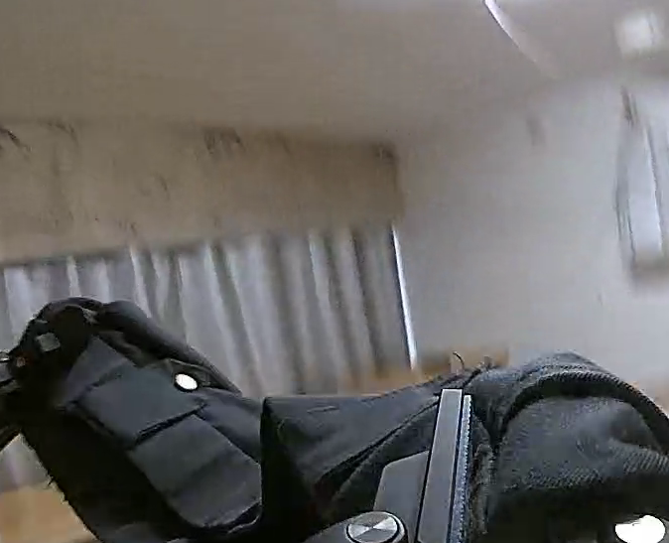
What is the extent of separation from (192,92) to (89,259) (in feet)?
1.232

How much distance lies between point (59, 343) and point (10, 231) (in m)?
0.905

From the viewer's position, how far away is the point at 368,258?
5.279 feet

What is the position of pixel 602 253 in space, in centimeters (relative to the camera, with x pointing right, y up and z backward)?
(62.1, 4.0, -133.7)

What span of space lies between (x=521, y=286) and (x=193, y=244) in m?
0.819

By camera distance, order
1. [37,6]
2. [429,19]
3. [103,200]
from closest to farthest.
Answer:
[37,6] → [429,19] → [103,200]

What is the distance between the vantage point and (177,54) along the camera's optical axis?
95.4 centimetres

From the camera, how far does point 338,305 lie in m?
1.534

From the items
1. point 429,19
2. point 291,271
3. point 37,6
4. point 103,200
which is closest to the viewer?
point 37,6

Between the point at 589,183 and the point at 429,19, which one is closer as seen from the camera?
the point at 429,19

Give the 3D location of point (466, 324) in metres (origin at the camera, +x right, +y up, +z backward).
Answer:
(0.361, -0.147, -1.669)

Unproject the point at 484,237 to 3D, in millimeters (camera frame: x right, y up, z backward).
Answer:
(395, 89, -1584)

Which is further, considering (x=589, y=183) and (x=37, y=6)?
(x=589, y=183)

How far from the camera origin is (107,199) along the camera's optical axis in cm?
118.6

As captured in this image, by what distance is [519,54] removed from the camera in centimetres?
112.2

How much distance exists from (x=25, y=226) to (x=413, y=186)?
1072 millimetres

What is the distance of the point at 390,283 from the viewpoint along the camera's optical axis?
1.650m

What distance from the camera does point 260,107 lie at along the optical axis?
1.258 meters

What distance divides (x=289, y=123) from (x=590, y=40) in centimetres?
68.4

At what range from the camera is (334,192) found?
1.559 metres

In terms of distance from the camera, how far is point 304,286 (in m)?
1.480

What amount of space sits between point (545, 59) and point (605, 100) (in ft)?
0.751

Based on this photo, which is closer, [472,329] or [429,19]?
[429,19]
